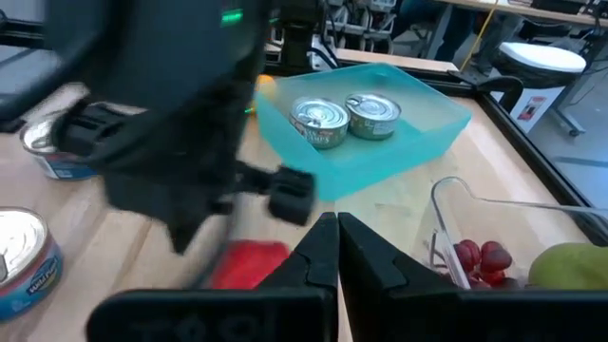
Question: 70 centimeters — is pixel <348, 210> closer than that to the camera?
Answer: yep

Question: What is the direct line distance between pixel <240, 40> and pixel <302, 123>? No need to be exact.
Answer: approximately 25 centimeters

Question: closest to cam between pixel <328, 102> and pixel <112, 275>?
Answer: pixel <112, 275>

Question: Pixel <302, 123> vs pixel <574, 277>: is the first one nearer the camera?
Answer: nope

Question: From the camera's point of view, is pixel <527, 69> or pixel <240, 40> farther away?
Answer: pixel <527, 69>

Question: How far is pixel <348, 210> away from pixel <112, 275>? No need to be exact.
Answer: approximately 24 centimeters

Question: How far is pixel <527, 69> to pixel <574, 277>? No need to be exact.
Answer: approximately 177 centimeters

